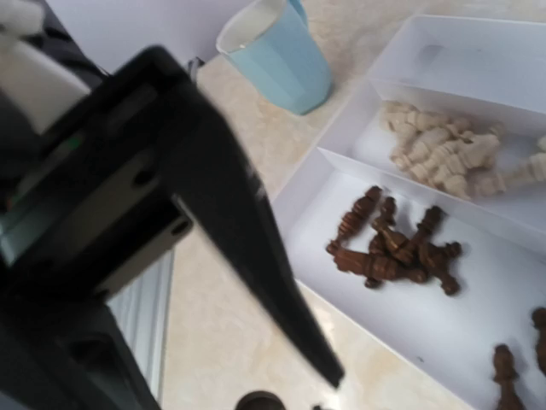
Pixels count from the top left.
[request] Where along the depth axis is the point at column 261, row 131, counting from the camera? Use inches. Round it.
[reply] roughly 20 inches
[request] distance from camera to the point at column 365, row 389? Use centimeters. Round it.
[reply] roughly 27 centimeters
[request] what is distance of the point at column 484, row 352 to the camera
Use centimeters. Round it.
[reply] roughly 23 centimeters
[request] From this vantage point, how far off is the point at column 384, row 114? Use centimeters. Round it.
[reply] roughly 37 centimeters
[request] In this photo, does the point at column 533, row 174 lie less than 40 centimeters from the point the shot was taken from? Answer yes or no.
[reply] yes
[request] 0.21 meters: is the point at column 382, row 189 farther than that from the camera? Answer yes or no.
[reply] yes
